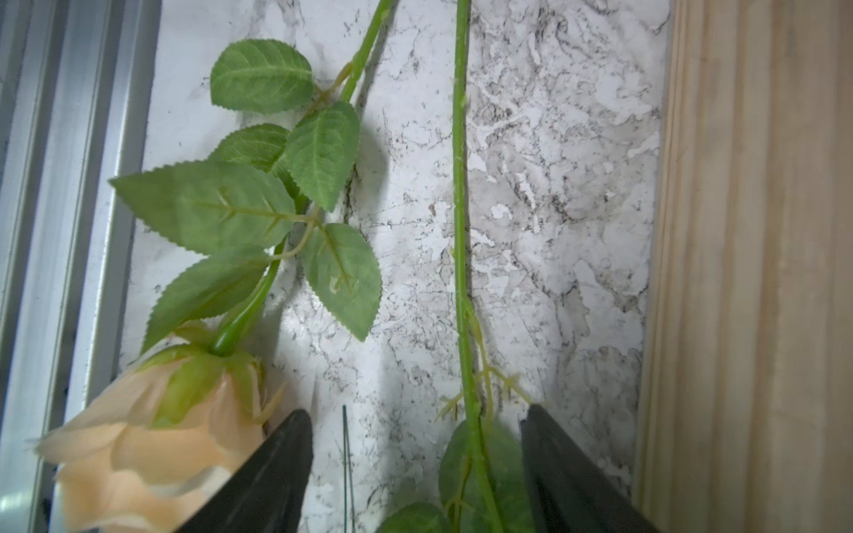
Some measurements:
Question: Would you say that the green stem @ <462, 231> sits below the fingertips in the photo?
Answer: no

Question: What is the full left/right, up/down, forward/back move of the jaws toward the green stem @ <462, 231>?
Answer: right by 2.1 cm, then up by 3.6 cm, then forward by 6.9 cm

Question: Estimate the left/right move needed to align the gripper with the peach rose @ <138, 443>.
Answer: left by 8.0 cm

